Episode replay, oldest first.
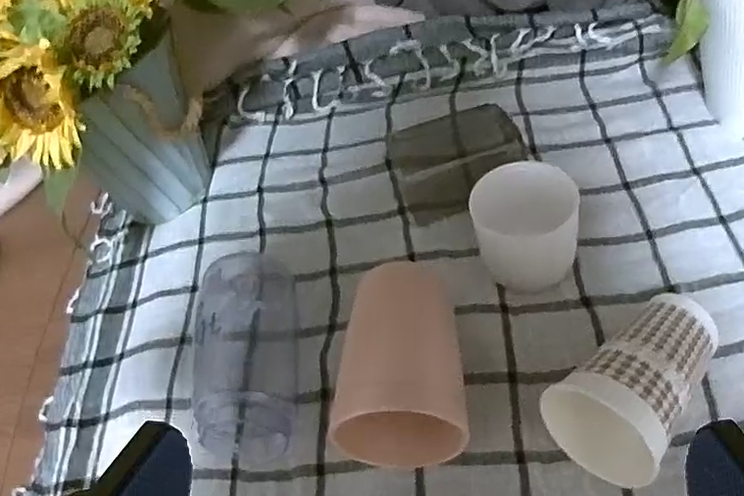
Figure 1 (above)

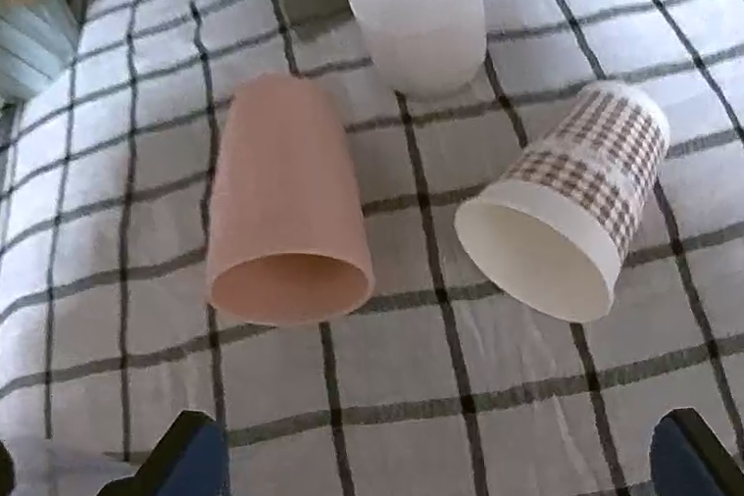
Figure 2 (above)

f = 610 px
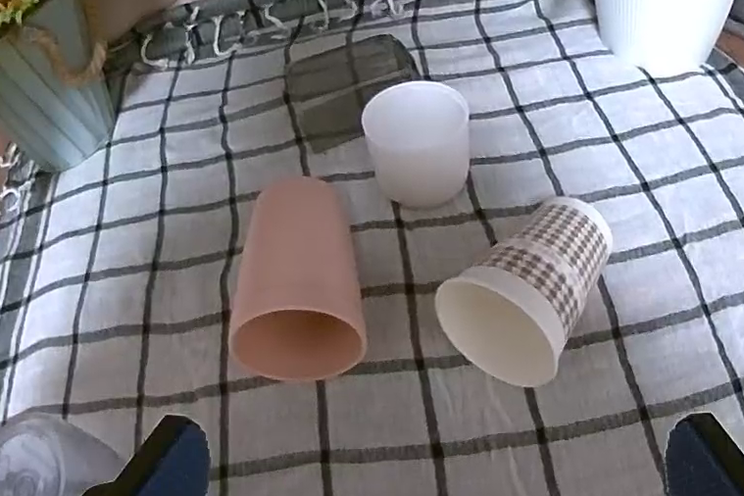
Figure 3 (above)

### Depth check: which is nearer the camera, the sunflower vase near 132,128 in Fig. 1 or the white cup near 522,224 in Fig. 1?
The white cup

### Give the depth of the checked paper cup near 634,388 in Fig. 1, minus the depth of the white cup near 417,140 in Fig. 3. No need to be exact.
-4 inches

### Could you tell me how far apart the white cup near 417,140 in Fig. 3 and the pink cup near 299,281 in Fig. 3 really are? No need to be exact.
5 inches

